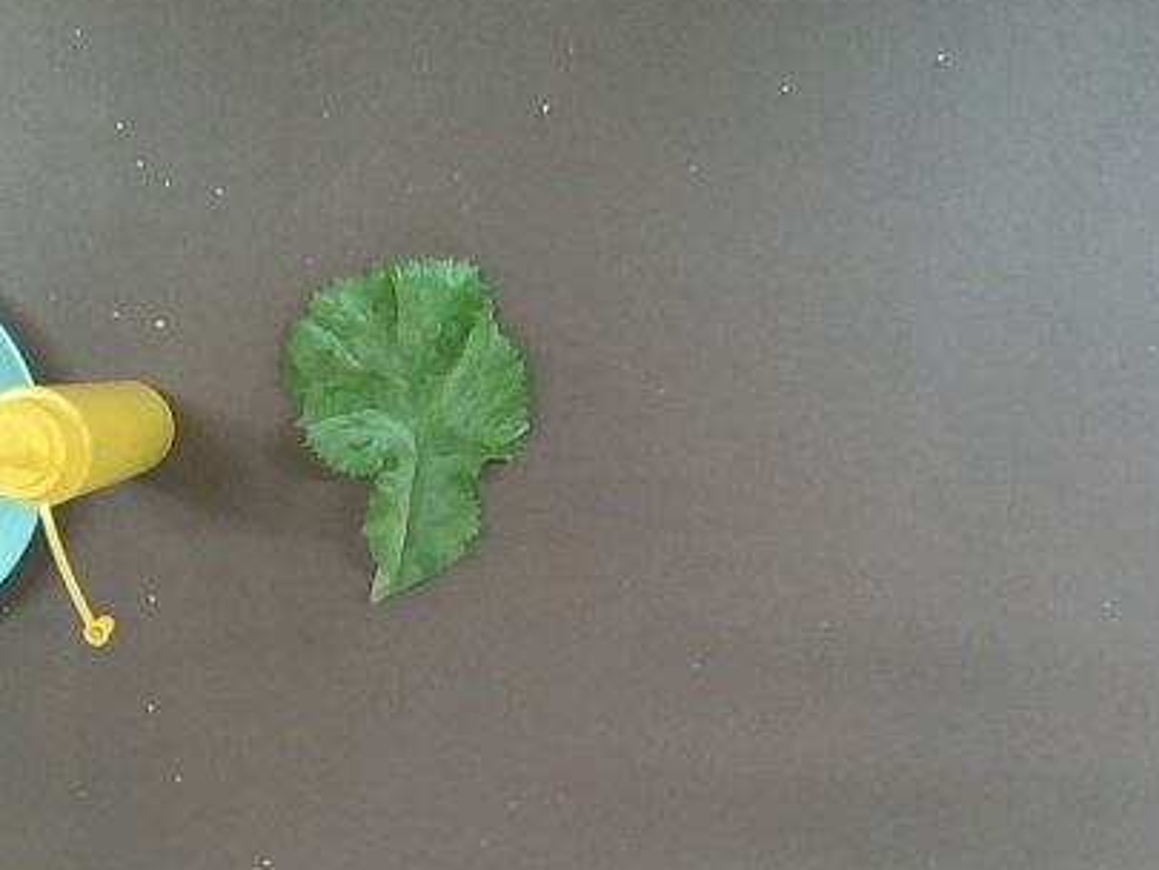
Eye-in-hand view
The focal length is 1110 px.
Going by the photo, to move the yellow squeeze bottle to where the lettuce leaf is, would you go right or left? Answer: right
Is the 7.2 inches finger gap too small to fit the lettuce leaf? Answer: no
